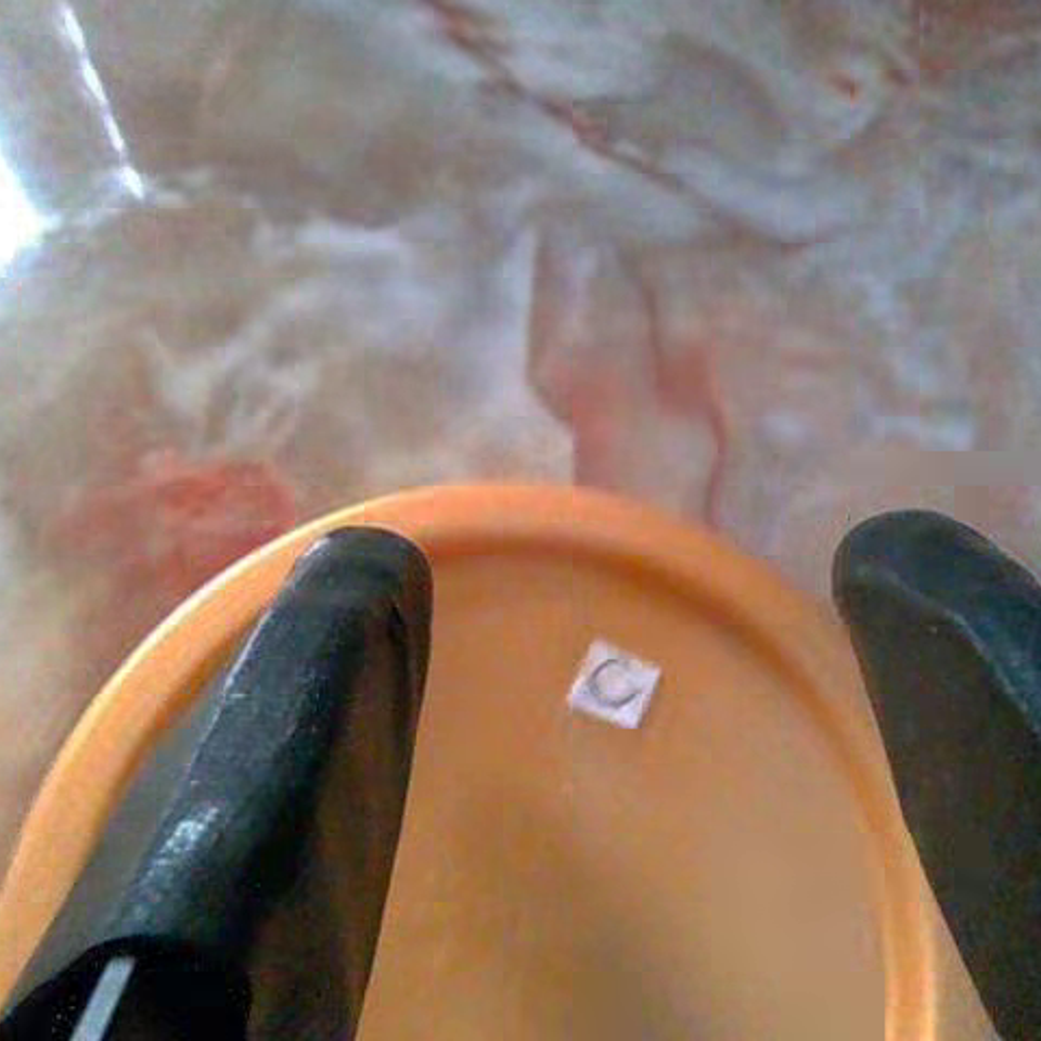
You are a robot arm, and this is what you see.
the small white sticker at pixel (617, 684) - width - 1.2 cm
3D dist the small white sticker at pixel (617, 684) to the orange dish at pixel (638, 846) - 2.5 cm
